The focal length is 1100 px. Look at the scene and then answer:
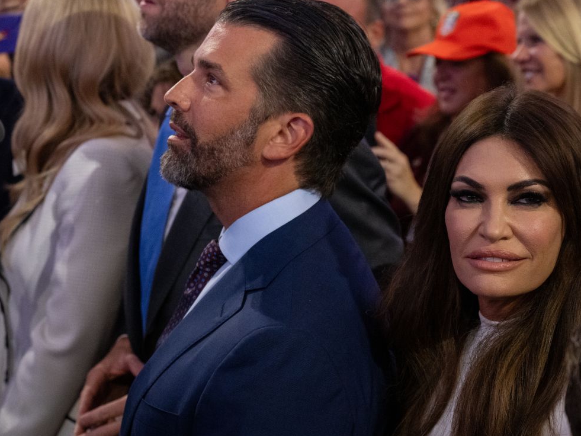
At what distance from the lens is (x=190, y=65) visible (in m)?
2.85

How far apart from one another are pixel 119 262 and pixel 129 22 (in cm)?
75

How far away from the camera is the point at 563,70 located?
12.6 ft

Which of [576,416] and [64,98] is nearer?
[576,416]

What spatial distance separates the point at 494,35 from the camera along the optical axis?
13.2 feet

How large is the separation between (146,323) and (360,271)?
2.20ft

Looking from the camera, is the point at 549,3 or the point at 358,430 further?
the point at 549,3

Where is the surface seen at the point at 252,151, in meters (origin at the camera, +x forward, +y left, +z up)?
(2.19, 0.08, 0.13)

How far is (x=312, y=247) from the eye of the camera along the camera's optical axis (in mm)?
2096

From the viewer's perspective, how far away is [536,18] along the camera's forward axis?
3.92 m

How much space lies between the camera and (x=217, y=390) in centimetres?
190

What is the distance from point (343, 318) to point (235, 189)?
1.21 ft

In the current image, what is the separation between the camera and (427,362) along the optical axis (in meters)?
2.08

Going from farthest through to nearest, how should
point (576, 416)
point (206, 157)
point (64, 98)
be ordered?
point (64, 98) > point (206, 157) > point (576, 416)

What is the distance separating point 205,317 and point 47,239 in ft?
3.50

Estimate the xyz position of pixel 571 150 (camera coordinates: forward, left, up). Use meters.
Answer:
(1.99, -0.51, 0.12)

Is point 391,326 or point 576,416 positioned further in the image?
point 391,326

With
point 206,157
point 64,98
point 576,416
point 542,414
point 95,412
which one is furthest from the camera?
point 64,98

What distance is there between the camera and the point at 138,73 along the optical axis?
3.23 metres

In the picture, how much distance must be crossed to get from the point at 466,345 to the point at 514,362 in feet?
0.58

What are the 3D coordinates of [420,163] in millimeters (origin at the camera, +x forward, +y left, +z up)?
(4007, -474, 198)

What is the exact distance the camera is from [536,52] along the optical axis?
388 cm

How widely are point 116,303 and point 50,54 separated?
0.74 metres
